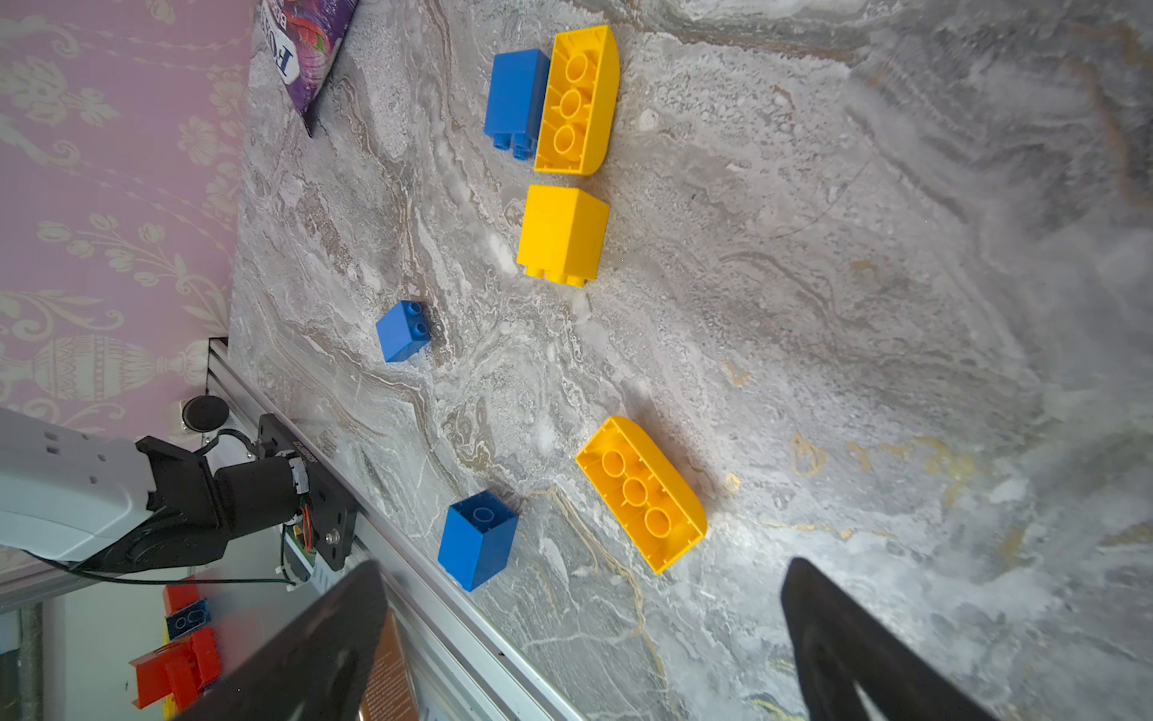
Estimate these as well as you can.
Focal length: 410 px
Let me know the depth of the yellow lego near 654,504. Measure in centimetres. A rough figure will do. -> 19 cm
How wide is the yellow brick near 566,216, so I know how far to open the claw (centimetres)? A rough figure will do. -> 4 cm
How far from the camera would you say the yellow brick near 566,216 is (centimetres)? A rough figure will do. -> 20 cm
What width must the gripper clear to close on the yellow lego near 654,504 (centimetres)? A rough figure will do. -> 4 cm
